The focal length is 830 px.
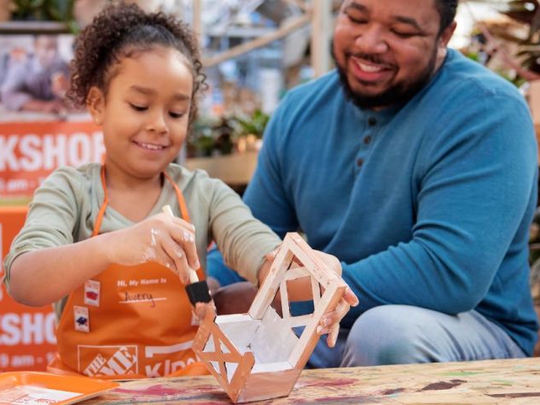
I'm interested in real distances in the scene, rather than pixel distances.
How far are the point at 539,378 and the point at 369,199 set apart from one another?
775 millimetres

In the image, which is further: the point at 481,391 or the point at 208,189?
the point at 208,189

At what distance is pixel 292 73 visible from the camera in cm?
1019

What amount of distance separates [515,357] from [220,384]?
1.02m

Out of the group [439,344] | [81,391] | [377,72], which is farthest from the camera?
[377,72]

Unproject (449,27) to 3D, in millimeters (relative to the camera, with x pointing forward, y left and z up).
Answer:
(2142, -461, 450)

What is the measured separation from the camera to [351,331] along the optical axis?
177 cm

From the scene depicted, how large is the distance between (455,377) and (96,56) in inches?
42.7

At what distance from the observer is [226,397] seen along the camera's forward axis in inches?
48.8

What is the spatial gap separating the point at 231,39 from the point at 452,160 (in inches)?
389

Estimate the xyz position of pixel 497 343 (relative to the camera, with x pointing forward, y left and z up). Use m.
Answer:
(1.97, -0.54, -0.33)

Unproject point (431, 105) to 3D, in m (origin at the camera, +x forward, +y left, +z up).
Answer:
(2.05, -0.40, 0.24)

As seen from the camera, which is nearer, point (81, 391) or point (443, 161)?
point (81, 391)

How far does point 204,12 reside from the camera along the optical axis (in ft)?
34.4

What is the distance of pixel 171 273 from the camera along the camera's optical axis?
1780 millimetres

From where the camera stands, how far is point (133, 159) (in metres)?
1.79

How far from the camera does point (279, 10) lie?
10211 mm

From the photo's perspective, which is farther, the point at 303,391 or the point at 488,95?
the point at 488,95

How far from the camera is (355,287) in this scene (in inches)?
72.0

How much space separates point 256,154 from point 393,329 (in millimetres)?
3635

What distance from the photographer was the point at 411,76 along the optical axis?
6.75ft

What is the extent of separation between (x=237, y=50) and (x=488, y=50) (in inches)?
135

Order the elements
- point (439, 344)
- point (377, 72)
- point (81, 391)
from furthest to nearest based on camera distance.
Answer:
1. point (377, 72)
2. point (439, 344)
3. point (81, 391)
